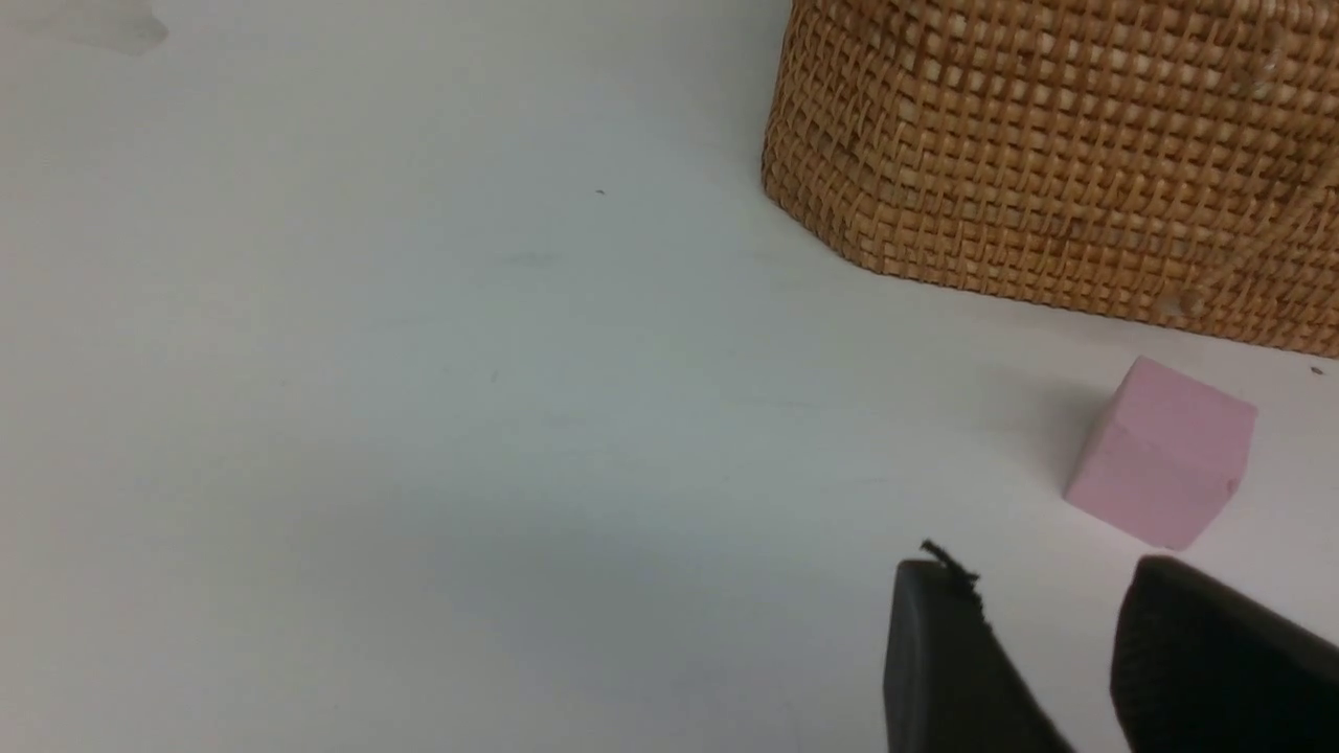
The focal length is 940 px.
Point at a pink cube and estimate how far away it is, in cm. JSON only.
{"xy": [1161, 451], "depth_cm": 25.3}
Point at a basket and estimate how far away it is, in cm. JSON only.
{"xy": [1058, 146], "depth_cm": 29.8}
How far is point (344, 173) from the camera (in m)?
0.34
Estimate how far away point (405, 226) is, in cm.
32.1
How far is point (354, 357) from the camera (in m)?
0.28
